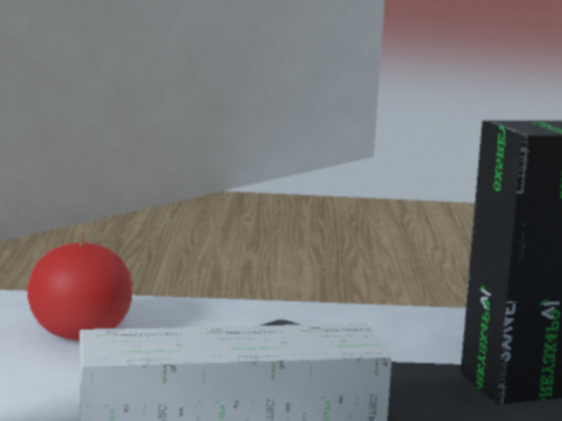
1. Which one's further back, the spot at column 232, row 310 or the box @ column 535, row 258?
spot at column 232, row 310
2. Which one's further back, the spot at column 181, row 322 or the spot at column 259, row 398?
spot at column 181, row 322
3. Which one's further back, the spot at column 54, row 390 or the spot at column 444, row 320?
spot at column 444, row 320
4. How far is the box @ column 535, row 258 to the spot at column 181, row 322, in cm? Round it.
33
